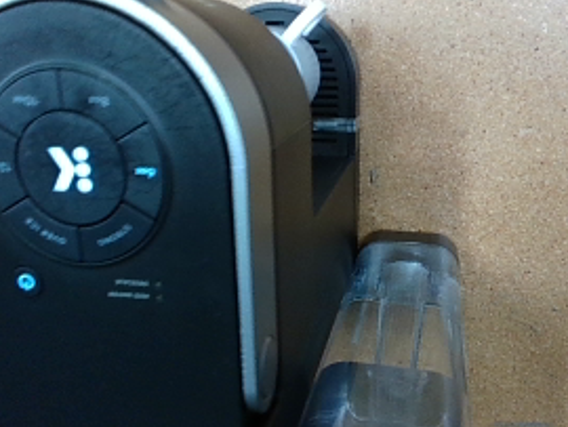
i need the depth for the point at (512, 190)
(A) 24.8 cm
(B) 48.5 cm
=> (B) 48.5 cm
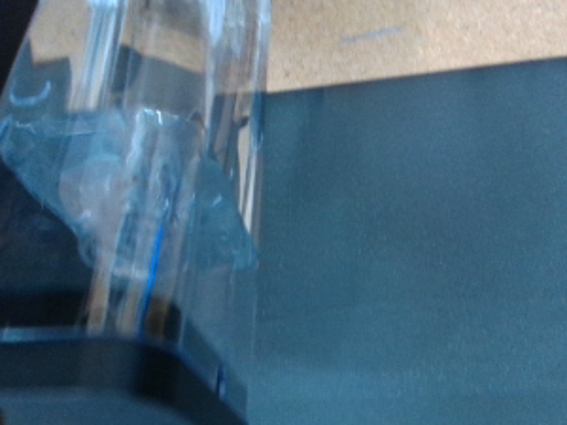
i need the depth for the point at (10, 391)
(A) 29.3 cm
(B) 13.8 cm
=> (B) 13.8 cm
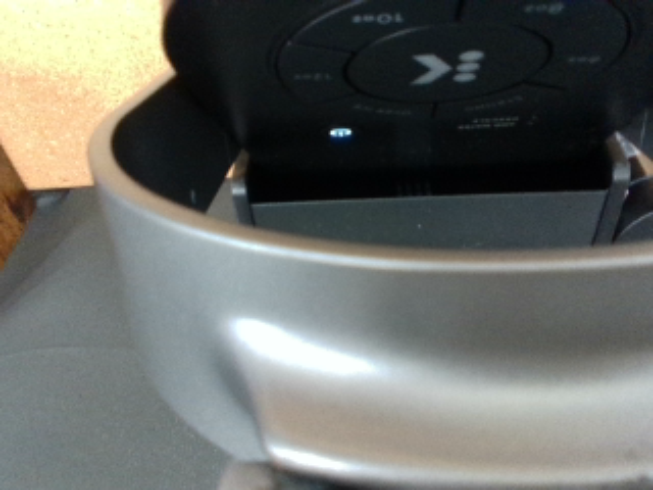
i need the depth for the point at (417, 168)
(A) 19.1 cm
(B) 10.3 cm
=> (A) 19.1 cm
